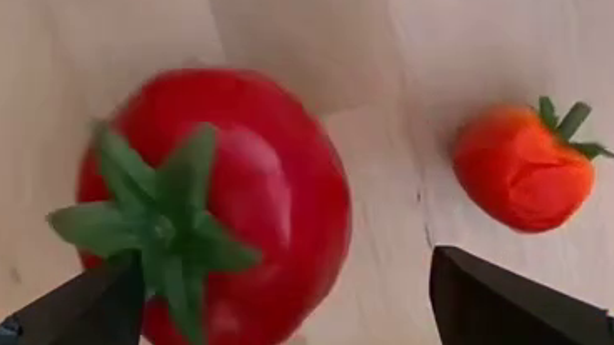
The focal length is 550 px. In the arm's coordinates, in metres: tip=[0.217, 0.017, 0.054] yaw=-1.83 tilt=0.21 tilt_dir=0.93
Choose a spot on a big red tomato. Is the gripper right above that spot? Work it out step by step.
Big red tomato: at (219, 214)
Where the gripper would land: (288, 276)
Offset right in the picture ≈ -0.014 m
Offset up in the picture ≈ 0.013 m
Picture right, in the arm's axes = (cos(yaw), sin(yaw)) = (cos(-1.83), sin(-1.83)) = (-0.256, -0.967)
Picture up, in the arm's axes = (-sin(yaw), cos(yaw)) = (0.967, -0.256)
Move = offset right × picture right + offset up × picture up = -0.014 × (-0.256, -0.967) + 0.013 × (0.967, -0.256) = (0.016, 0.010) m
Target = tip + move = (0.217, 0.017) + (0.016, 0.010) = (0.233, 0.027) m
Length of the move = √(0.016² + 0.010²) = 0.019 m
Lined up (within 0.02 m)? 0.019 < 0.02, so yes
